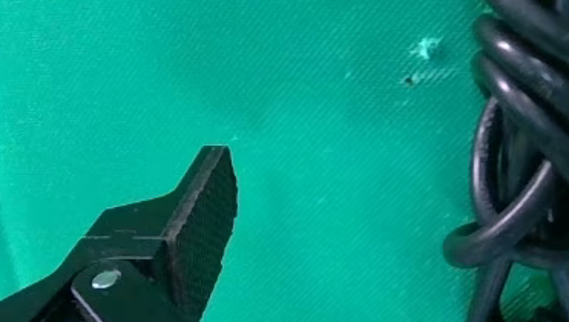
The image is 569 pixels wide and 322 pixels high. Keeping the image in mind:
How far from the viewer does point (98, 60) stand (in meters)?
0.202

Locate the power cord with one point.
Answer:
(545, 141)

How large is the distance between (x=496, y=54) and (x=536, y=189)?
0.096 feet

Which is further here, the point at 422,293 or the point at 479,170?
the point at 422,293

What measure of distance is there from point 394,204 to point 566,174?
6.4cm

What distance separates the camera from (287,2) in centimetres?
17.6

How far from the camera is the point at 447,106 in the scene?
0.558ft

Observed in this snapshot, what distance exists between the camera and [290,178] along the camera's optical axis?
193 millimetres

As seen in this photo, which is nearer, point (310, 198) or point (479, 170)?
point (479, 170)

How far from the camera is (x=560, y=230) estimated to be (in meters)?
0.141

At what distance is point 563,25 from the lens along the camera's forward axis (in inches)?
4.82

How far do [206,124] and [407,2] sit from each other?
0.223 feet

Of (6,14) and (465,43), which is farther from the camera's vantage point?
(6,14)

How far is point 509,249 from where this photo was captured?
0.459 feet

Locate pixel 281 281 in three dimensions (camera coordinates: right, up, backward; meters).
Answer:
(0.000, -0.036, -0.206)

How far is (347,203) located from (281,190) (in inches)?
0.77

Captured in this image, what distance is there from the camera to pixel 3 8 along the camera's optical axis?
208 millimetres

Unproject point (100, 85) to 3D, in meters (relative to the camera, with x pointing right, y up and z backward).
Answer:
(-0.052, 0.022, -0.205)
